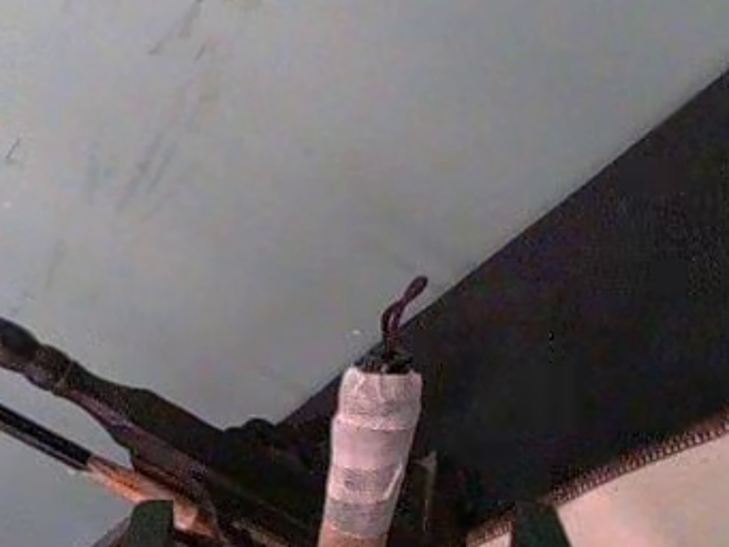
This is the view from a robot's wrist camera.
Which is closer: the spot at pixel column 676, row 189, the spot at pixel column 610, row 159?
Answer: spot at pixel column 676, row 189
Say which is nearer to the lens: the spot at pixel column 580, row 114 or the spot at pixel column 240, row 310.
Answer: spot at pixel column 580, row 114
How far from the camera would you say the spot at pixel column 340, row 338 is (cm)? No need to be exact. Just the number.
Answer: 49
Judge whether the spot at pixel column 578, row 80 lies more than 20 centimeters away from the camera. True or false?
Answer: true
Camera-to-spot at pixel column 402, row 137 range (cm)? No need to be exact. Just the number.
Answer: 39
